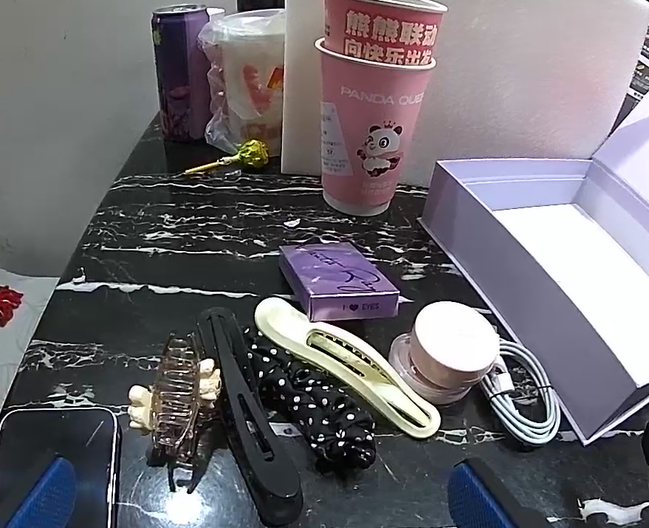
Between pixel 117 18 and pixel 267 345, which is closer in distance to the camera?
pixel 267 345

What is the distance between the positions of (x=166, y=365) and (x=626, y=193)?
44.6 cm

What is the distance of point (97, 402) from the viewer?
0.217 meters

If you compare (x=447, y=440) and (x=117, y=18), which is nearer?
(x=447, y=440)

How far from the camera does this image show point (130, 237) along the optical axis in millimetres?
328

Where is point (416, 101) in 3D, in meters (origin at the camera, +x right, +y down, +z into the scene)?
(0.070, -0.119, 0.313)

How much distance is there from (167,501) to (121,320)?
124mm

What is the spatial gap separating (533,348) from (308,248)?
0.539 feet

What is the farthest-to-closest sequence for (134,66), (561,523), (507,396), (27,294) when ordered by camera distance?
1. (27,294)
2. (134,66)
3. (507,396)
4. (561,523)

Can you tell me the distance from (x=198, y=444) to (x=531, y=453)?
18.5 cm

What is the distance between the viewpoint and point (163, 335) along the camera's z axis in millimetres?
259

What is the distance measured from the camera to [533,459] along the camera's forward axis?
0.221 meters

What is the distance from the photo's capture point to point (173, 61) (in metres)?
0.393

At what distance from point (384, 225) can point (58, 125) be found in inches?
21.45

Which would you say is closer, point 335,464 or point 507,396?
point 335,464

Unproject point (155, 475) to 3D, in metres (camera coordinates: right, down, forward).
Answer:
(-0.081, 0.102, 0.191)

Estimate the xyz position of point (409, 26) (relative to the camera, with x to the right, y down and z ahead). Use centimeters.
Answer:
(6.0, -15.6, 26.5)

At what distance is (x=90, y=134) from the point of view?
24.20 inches

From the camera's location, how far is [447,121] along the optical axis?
38.5 cm

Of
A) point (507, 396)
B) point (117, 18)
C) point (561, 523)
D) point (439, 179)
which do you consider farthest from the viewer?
point (117, 18)

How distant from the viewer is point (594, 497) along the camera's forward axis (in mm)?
204

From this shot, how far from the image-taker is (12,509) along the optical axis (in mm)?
66

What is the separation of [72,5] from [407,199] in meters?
0.518
